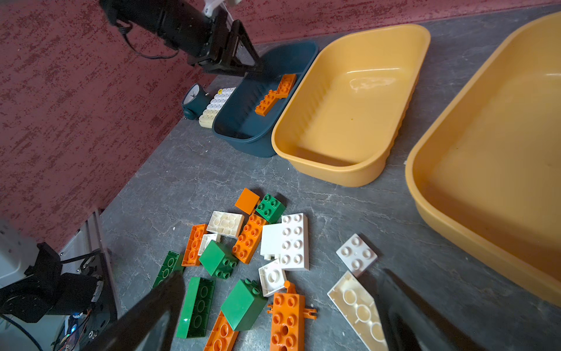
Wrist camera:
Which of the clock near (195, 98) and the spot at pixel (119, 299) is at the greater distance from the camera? The clock near (195, 98)
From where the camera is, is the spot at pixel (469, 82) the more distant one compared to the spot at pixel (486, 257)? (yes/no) Yes
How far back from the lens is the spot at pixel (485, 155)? Approximately 8.4 inches
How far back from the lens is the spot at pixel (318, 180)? Approximately 11.9 inches
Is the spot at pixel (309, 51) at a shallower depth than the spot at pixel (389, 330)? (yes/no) No
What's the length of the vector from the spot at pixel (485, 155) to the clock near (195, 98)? Approximately 23.2 inches
